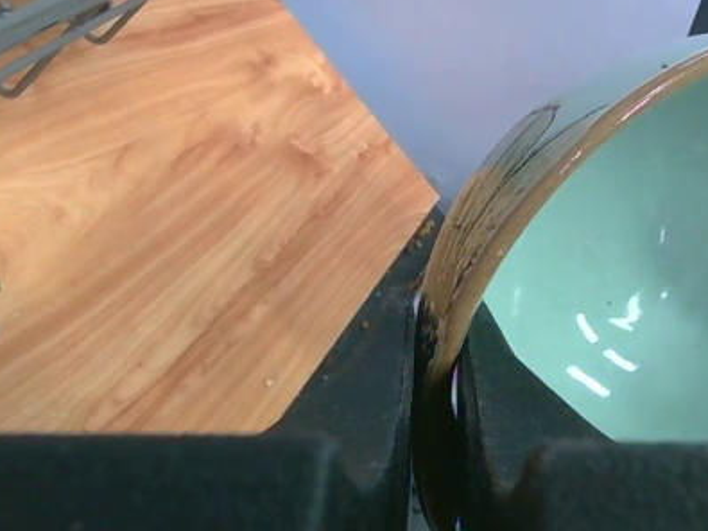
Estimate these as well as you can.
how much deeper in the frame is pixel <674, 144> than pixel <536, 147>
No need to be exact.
3 cm
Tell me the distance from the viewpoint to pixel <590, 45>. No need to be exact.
73 cm
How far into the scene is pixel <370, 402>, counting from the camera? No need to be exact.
9 cm
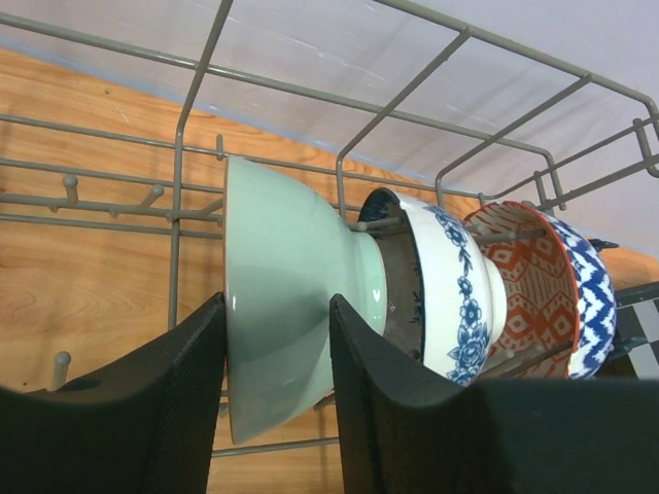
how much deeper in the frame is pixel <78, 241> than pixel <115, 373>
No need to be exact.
17 cm
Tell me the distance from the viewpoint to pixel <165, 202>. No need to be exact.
28 cm
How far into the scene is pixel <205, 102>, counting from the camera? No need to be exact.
31 cm
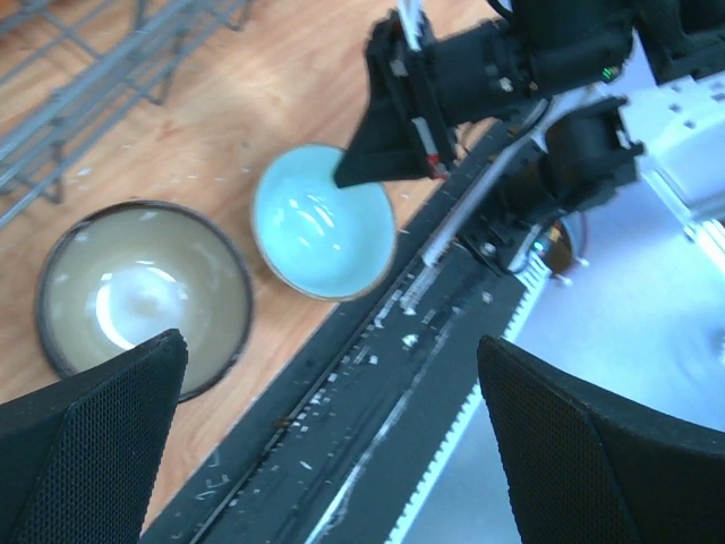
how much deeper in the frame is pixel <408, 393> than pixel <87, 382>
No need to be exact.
34 cm
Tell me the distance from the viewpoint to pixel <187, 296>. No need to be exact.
31 cm
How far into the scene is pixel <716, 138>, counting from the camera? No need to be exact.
69 cm
